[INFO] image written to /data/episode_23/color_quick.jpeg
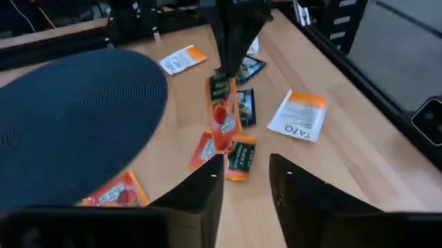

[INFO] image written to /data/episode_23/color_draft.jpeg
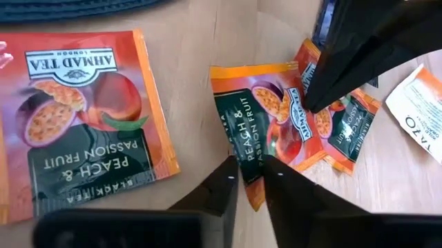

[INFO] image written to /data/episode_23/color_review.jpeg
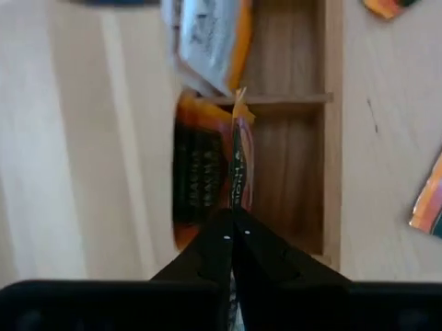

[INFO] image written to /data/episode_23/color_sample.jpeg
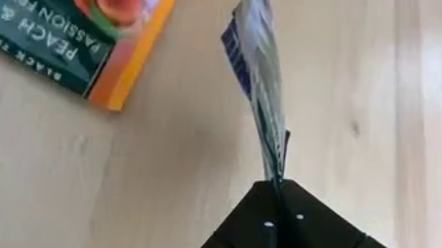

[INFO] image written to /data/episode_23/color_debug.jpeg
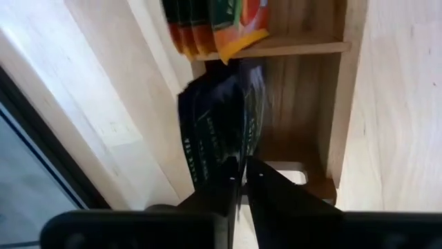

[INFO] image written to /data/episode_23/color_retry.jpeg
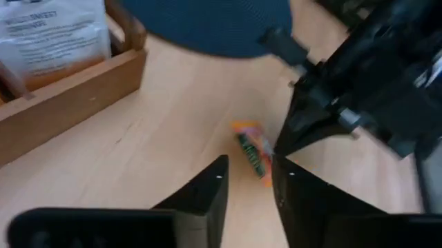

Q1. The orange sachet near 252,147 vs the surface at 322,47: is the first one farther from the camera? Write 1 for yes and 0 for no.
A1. 0

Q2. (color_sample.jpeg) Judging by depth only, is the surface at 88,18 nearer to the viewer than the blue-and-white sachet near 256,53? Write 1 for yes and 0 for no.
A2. 0

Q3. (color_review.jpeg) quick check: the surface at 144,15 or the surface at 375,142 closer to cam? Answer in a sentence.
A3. The surface at 375,142 is closer to the camera.

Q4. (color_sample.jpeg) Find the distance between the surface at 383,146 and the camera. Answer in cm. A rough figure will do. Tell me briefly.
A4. About 21 centimetres.

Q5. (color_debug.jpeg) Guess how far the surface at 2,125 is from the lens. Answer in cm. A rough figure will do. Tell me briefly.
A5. Maybe 20 centimetres.

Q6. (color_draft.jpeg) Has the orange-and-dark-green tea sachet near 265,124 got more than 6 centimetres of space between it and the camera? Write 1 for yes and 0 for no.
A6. 1

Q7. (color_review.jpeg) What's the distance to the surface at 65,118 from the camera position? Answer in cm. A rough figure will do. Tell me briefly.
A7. Estimated at 22 centimetres.

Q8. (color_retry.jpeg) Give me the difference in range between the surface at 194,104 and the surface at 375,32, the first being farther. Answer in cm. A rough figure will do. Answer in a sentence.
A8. My estimate is 5 centimetres.

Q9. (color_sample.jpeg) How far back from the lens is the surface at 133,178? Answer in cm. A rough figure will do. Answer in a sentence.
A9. The depth is 14 centimetres.

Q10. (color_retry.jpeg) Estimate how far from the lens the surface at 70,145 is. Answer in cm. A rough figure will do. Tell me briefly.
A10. Roughly 16 centimetres from the viewpoint.

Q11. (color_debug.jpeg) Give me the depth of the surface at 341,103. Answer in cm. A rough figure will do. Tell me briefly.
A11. Close to 11 centimetres.

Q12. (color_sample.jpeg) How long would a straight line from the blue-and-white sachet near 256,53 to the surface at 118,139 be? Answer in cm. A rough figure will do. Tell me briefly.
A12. Around 5 centimetres.

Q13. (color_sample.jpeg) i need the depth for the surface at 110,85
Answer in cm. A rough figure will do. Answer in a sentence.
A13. Its depth is about 14 centimetres.

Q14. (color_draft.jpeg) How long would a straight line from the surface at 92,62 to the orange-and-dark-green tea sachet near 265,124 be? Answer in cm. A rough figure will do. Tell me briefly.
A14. roughly 9 centimetres

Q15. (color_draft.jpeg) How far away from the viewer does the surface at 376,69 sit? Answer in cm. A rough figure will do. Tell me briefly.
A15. Estimated at 11 centimetres.

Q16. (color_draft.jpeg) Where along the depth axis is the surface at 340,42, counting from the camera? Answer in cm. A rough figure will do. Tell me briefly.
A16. Looks like 11 centimetres.

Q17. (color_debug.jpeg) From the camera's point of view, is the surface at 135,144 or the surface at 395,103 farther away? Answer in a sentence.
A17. The surface at 135,144 is the farther one.

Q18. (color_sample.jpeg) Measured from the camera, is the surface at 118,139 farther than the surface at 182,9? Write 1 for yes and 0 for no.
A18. 0

